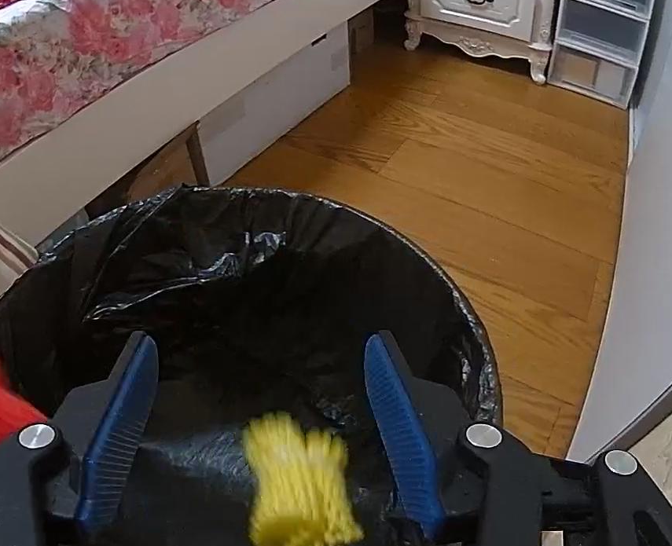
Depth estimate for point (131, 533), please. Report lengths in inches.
around 9.2 inches
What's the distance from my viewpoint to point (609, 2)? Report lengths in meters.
around 1.213 meters
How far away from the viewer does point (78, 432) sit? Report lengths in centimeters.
around 7.5 centimeters
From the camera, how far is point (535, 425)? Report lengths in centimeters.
around 76.3 centimeters
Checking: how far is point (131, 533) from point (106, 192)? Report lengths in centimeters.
around 77.8 centimeters
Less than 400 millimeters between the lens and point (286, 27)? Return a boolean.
false
